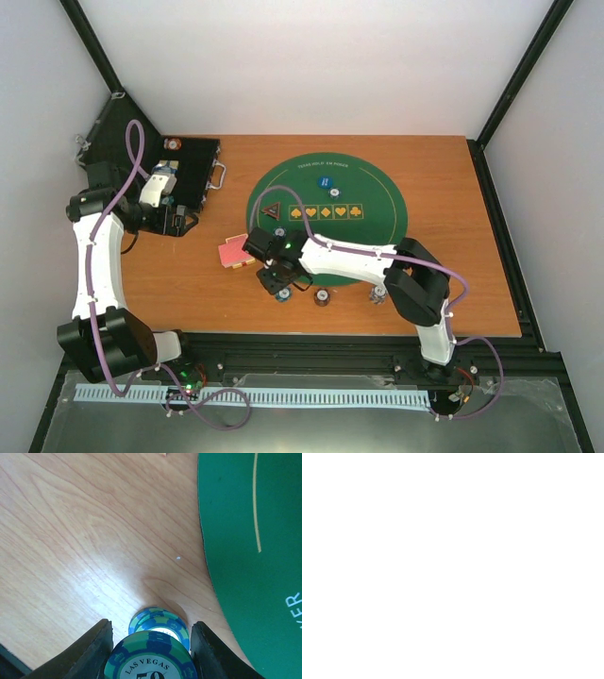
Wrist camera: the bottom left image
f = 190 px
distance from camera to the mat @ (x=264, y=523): 0.122 m.
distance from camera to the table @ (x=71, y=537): 0.136 m.
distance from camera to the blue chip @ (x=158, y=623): 0.126 m.
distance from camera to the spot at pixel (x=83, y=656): 0.061 m.
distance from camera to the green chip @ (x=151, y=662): 0.075 m.
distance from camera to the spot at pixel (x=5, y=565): 0.144 m.
